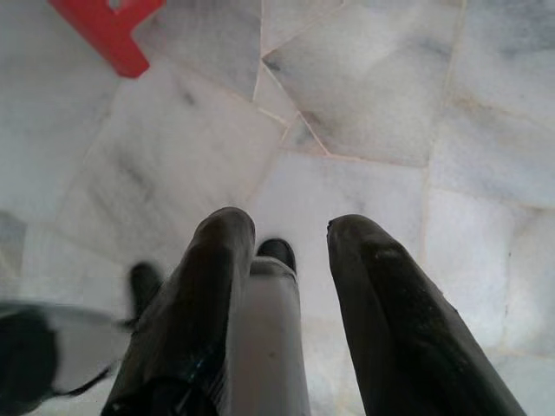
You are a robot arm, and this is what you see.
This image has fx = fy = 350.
The camera is separated from the surface at (290, 160) by 0.605 m.
The camera is separated from the surface at (48, 201) by 0.636 m.
The camera is separated from the surface at (414, 149) by 0.591 m.
The camera is separated from the surface at (287, 118) by 0.605 m.
The camera is separated from the surface at (73, 237) by 0.633 m.
